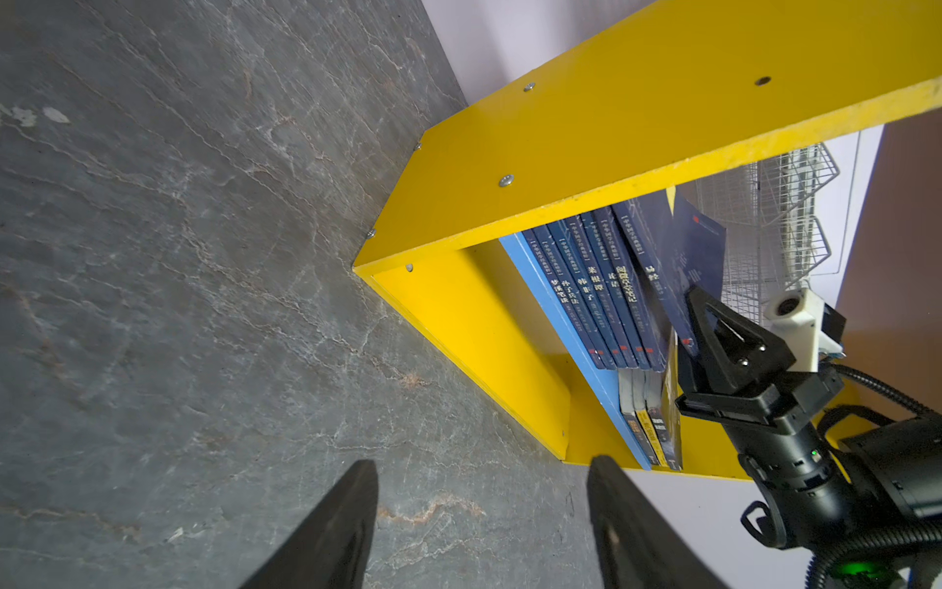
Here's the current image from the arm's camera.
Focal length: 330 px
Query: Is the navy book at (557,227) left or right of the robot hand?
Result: Right.
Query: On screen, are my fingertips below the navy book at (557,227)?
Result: Yes.
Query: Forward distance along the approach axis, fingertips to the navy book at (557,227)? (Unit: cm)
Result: 13.2 centimeters.
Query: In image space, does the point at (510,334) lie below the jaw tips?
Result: No.
